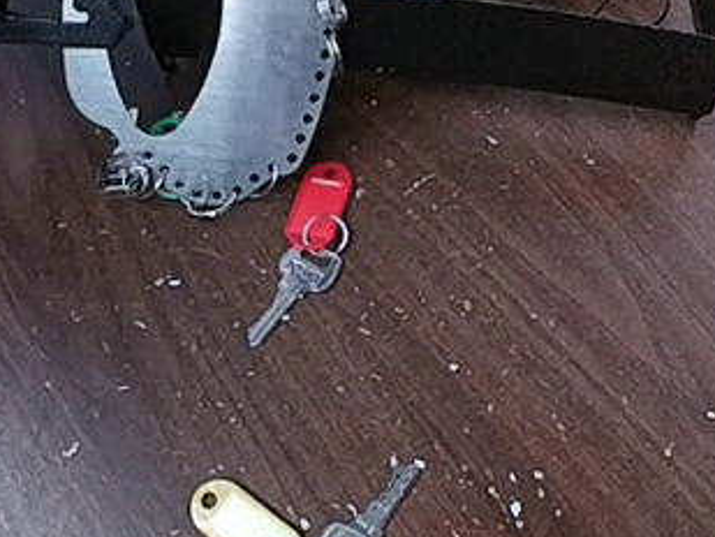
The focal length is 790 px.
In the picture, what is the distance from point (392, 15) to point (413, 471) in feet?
0.612

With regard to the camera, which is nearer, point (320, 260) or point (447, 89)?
point (320, 260)

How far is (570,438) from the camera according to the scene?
0.962ft

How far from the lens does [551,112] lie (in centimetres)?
37.5

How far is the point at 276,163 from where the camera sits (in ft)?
1.119

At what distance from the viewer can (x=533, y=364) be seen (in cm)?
30.9

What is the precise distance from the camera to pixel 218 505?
279 millimetres

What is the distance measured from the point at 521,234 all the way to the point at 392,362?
0.271 ft

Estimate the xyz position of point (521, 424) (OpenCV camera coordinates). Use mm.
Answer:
(64, 60, 296)

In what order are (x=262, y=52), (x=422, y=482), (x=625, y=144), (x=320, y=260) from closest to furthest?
(x=422, y=482) < (x=262, y=52) < (x=320, y=260) < (x=625, y=144)

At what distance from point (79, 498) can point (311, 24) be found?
0.697 ft

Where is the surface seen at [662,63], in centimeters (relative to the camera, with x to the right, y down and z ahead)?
(13.6, -8.8, 32.3)

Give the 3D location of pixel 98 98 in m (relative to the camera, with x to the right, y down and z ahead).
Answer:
(-0.114, -0.076, 0.330)

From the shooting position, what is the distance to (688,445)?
29.0 cm

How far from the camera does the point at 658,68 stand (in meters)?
0.326

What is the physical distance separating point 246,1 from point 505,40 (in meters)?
0.112

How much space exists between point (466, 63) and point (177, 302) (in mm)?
166

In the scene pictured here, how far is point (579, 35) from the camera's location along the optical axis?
1.041 ft

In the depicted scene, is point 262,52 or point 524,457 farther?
point 262,52

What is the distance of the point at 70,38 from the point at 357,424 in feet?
0.650

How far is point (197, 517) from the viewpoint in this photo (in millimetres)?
278

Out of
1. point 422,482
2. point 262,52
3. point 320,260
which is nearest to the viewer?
point 422,482

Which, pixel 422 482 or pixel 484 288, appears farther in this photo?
pixel 484 288
